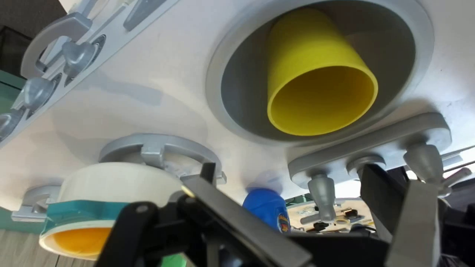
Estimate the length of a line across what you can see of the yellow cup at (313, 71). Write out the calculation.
Real size ~ 6.5 cm
Edges: (267, 71), (371, 71)
Size in the image = 371 - 267 = 104 px
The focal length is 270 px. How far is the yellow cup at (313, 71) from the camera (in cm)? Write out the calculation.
Distance from the camera = focal length * real size / size in the image = 270 * 6.5 / 104 = 16.9 cm
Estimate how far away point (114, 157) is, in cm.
26.0
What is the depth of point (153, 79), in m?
0.20
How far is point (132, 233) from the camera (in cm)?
8.7
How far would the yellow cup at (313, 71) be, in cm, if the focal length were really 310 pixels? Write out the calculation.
Distance from the camera = focal length * real size / size in the image = 310 * 6.5 / 104 = 19.4 cm
